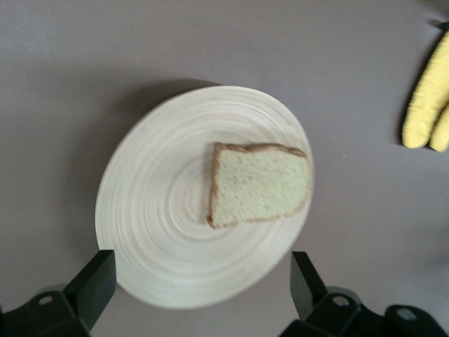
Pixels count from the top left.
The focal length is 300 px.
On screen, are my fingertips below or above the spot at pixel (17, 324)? Above.
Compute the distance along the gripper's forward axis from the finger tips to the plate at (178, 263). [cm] 23cm.
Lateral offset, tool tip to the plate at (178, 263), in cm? Left 5cm.
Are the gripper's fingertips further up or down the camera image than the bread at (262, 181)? Down.
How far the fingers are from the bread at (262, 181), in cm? 25cm.
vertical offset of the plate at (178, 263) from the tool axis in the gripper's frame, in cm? Down 10cm.
